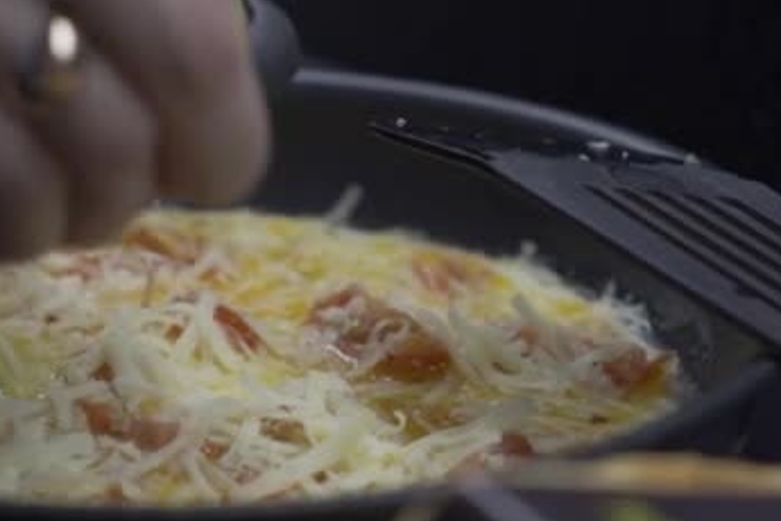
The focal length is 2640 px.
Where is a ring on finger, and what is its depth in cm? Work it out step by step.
Position in the image: (53, 64)
Edges: (37, 107), (66, 16)
Apparent span = √((66 - 37)² + (107 - 16)²) = 96 px
True span ≈ 1.7 cm
Depth = focal length · true span / apparent span = 2640 · 1.7 / 96 = 46.8 cm
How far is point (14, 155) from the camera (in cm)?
46.5
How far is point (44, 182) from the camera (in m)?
0.471
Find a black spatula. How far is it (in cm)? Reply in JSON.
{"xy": [702, 241], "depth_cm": 54.7}
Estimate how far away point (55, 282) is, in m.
0.705
